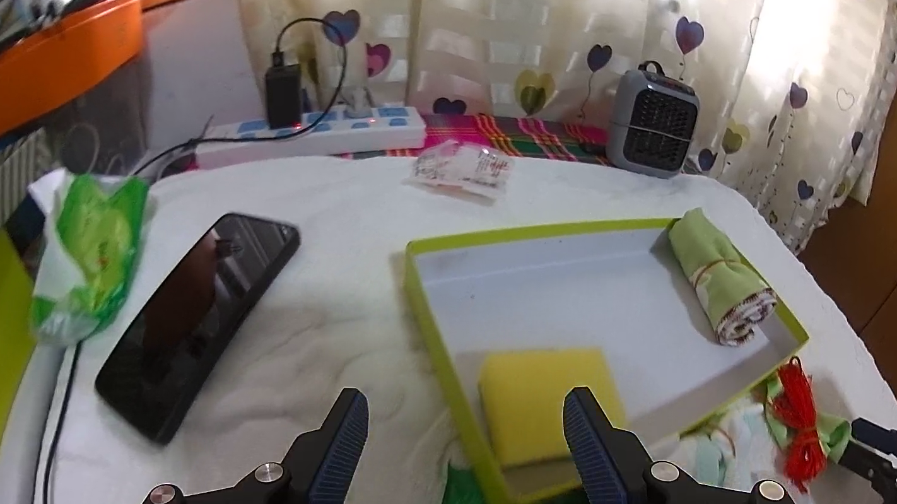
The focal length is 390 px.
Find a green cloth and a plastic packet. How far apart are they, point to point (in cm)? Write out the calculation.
Green cloth: at (736, 299), depth ≈ 21.8 cm
Plastic packet: at (456, 166), depth ≈ 33.0 cm
Difference across the image ≈ 22.5 cm
Depth difference = 33.0 - 21.8 = 11.2 cm
Distance = √(difference across the image² + depth difference²) = √(22.5² + 11.2²) = 25.1 cm
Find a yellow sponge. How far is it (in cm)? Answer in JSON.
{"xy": [522, 388], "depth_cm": 16.3}
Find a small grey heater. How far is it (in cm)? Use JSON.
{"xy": [655, 108], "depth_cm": 38.7}
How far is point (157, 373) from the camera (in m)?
0.158
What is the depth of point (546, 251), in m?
0.260
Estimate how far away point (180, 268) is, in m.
0.205
